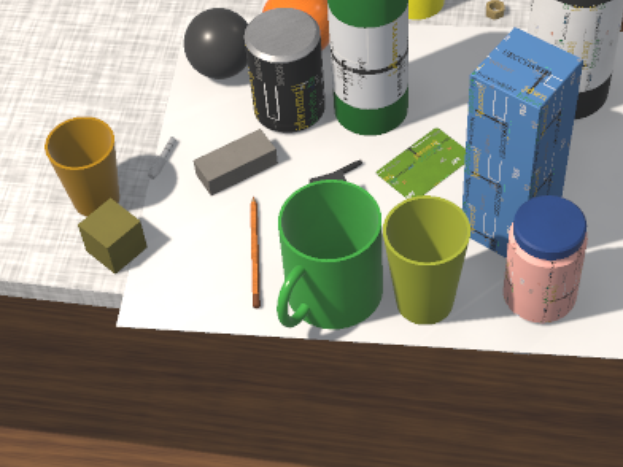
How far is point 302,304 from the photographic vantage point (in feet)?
3.946

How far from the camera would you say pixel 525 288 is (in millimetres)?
1172

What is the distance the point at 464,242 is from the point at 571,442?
810 mm

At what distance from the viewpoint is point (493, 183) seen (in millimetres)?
1188

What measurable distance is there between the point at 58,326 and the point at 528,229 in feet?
3.491

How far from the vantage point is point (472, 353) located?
1.954m

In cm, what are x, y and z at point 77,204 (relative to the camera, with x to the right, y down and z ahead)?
(-22.8, -2.8, 130.0)

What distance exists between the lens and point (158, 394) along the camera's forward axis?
1.942 metres

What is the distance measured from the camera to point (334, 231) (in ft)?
4.087

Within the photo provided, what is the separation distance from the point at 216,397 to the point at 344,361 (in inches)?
7.64

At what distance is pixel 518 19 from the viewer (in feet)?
4.744

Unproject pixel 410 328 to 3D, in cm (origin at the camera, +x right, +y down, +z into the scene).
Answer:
(9.1, 8.6, 121.7)

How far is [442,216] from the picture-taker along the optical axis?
1178 mm

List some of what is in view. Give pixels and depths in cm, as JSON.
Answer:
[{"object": "block", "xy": [236, 162], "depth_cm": 131.6}, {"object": "box", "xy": [517, 132], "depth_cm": 111.7}, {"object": "card", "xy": [423, 164], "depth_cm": 133.1}]

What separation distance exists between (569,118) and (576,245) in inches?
4.43
